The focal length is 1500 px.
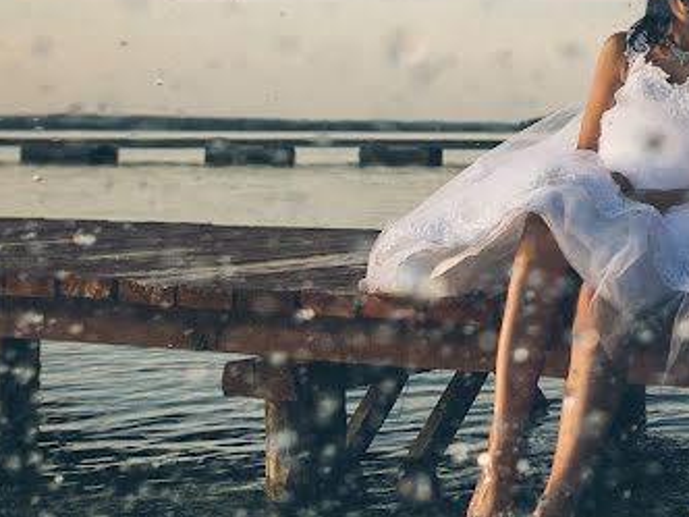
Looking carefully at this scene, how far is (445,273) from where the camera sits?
18.9ft

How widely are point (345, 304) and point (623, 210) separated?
1633 mm

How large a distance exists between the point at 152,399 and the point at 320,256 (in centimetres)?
281

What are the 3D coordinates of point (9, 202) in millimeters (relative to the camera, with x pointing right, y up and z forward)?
(-6779, 1160, 31894)

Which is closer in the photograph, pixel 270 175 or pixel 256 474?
pixel 256 474

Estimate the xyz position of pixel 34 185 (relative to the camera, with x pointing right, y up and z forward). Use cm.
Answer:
(-797, 191, 4044)

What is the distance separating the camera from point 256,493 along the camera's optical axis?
7.84m

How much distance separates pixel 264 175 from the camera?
48.7 m

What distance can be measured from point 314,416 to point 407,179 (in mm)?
37920

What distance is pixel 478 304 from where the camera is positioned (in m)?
5.79

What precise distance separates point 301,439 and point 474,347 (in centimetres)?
166

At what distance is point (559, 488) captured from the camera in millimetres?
4897

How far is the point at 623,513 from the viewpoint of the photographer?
283 inches

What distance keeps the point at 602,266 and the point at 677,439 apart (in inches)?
165

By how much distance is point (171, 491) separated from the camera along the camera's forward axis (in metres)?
7.95

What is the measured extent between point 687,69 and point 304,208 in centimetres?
2419

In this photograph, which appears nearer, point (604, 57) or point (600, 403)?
point (600, 403)

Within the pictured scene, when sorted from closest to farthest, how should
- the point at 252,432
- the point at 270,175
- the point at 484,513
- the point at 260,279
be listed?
the point at 484,513, the point at 260,279, the point at 252,432, the point at 270,175

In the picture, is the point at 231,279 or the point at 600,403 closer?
the point at 600,403

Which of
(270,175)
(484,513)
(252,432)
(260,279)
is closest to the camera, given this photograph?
(484,513)

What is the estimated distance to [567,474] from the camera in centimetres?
489

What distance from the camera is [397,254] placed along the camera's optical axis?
5907 millimetres

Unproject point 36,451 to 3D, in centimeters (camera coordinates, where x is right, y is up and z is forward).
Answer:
(-179, -113, 919)
